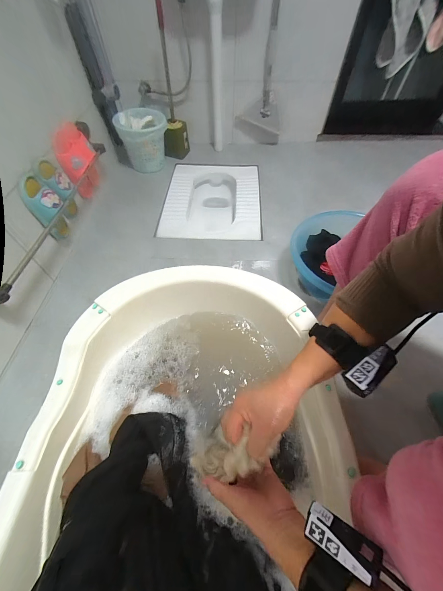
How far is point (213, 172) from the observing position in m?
1.285

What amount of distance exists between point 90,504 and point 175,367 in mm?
251

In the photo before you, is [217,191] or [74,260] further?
[217,191]

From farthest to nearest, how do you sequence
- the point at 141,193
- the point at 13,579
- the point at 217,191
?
the point at 217,191 > the point at 141,193 > the point at 13,579

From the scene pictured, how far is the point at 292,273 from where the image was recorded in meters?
0.838

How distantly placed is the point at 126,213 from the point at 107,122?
0.448 m

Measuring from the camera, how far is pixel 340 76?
1.332 m

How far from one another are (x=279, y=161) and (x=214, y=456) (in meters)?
1.517

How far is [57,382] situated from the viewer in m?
0.434

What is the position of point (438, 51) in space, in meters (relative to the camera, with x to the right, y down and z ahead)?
(1.055, -1.187, 1.156)

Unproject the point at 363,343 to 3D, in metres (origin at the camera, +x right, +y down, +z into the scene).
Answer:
(0.188, 0.063, 0.316)

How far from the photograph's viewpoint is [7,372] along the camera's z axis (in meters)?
0.606

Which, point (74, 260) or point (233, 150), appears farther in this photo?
point (233, 150)

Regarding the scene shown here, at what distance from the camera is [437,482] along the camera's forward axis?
18.2 centimetres

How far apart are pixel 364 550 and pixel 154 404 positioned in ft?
1.196

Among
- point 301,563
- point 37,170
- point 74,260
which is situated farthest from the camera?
point 74,260

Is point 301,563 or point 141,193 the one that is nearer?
point 301,563

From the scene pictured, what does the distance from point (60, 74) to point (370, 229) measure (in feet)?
3.832

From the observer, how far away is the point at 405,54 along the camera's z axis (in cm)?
113.4

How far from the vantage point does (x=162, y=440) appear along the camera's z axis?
1.452ft

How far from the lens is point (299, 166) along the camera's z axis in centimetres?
126.7

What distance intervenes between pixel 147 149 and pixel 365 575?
1415 millimetres

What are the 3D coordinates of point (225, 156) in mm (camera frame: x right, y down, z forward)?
(22, -838, 1430)
